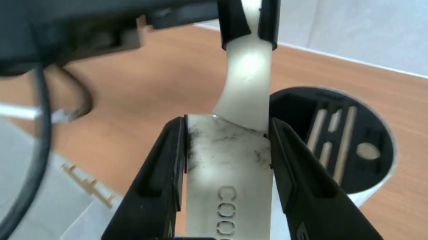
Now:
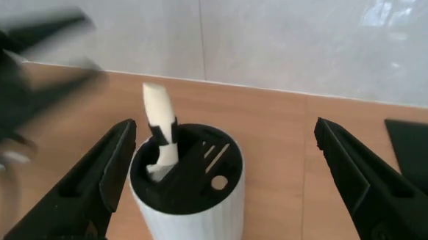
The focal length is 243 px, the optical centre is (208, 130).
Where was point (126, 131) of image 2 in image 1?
on the gripper
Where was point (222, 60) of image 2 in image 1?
[337, 26]
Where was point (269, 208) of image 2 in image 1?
[389, 210]
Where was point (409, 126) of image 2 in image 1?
out of view
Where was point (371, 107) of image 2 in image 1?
out of view
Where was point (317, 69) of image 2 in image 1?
out of view
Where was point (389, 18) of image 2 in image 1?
out of view
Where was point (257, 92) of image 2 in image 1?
[372, 70]
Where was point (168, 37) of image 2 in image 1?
out of view
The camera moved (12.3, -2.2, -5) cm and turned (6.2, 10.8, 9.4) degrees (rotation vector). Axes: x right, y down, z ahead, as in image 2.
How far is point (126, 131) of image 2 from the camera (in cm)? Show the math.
Same point in image 1: it moves with the camera, so can't triangulate
Estimated depth: about 11.2 cm
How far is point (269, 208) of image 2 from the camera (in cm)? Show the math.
Same point in image 1: (389, 210)
Lens distortion: small
With the camera's turn undone = (389, 210) rotated by (-6.2, -10.8, -9.4) degrees = (342, 204)
Shift in x = 342 - 269 = 73 px
Pixels from centre = 342 - 208 = 134 px
Depth = (focal length * move right - pixels from centre * move ahead) / shift = (243 * 12.3 - 134 * (-5)) / 73 = (2988.9 - (-670)) / 73 = 3658.9 / 73 = 50.1 cm
